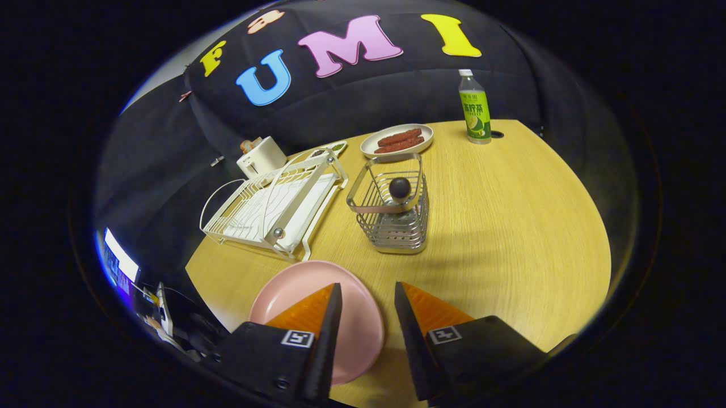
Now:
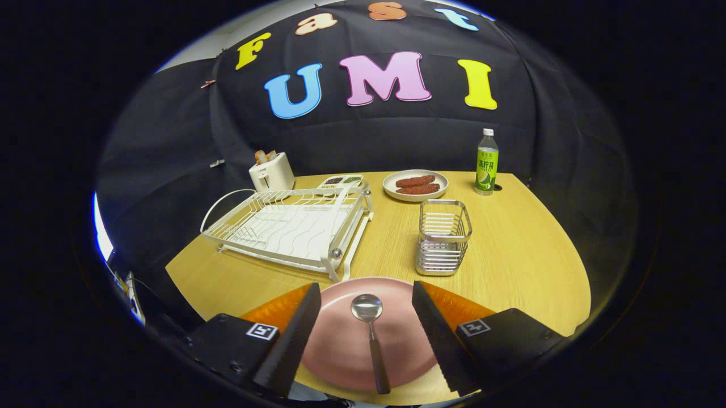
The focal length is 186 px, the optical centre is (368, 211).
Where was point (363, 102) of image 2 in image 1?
[332, 71]
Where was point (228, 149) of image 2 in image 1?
[225, 145]
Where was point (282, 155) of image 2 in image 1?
[267, 139]
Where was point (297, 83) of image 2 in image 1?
[264, 71]
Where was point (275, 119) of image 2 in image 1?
[256, 108]
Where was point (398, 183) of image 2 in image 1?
[380, 143]
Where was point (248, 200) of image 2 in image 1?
[239, 190]
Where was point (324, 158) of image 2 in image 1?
[311, 133]
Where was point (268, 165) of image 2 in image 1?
[252, 152]
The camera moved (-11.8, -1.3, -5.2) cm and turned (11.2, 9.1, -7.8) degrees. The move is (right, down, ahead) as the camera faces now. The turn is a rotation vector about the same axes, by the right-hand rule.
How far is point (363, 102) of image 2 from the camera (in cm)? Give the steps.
Same point in image 1: (332, 71)
Lens distortion: too large to triangulate
Depth: about 60.6 cm
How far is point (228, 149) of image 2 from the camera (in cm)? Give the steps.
Same point in image 1: (225, 145)
Lens distortion: too large to triangulate
Depth: about 79.5 cm
